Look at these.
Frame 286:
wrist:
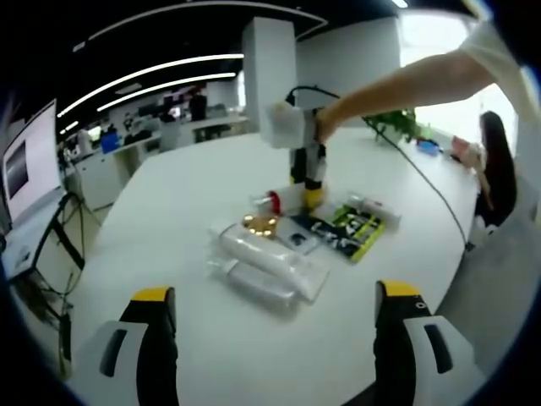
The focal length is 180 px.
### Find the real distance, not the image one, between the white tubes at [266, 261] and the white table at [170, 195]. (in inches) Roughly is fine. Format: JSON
{"value_in": 14}

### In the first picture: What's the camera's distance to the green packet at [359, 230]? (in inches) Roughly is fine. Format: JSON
{"value_in": 11}

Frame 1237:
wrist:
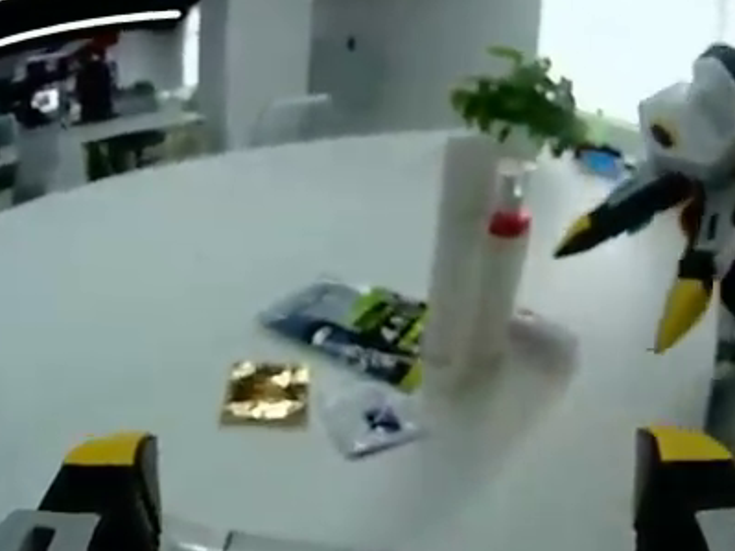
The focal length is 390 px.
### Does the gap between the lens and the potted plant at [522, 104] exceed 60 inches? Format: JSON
{"value": false}

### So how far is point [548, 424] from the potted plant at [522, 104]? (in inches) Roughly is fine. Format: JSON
{"value_in": 35}

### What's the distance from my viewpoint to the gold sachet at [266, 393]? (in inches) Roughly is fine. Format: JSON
{"value_in": 11}

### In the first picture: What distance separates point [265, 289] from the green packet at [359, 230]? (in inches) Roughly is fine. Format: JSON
{"value_in": 7}

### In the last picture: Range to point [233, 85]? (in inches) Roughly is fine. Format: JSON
{"value_in": 99}

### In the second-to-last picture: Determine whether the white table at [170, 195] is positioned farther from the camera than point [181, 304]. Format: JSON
{"value": true}

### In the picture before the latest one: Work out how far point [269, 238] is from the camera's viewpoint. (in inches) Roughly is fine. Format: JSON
{"value_in": 11}

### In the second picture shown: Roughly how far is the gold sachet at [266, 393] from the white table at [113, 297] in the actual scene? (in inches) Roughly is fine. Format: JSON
{"value_in": 10}

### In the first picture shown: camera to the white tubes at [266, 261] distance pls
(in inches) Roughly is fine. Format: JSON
{"value_in": 9}

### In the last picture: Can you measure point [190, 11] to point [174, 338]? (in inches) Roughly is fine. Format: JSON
{"value_in": 227}

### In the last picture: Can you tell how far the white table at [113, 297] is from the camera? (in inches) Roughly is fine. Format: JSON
{"value_in": 15}

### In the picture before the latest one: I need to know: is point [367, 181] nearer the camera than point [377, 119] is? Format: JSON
{"value": true}

